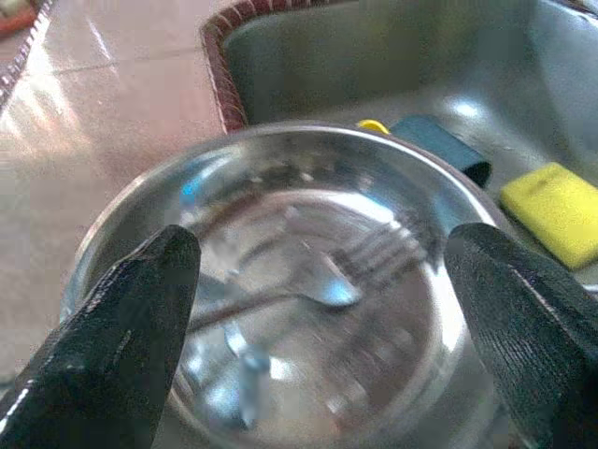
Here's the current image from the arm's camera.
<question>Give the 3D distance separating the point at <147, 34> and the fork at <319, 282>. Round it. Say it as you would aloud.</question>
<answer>twenty-nine centimetres</answer>
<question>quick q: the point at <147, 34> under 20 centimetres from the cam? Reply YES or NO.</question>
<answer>NO</answer>
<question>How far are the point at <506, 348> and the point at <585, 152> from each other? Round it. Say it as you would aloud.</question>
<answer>thirty-six centimetres</answer>
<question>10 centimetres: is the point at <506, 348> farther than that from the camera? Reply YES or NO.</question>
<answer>NO</answer>
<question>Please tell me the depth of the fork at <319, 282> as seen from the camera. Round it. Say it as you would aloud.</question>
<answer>fifteen centimetres</answer>
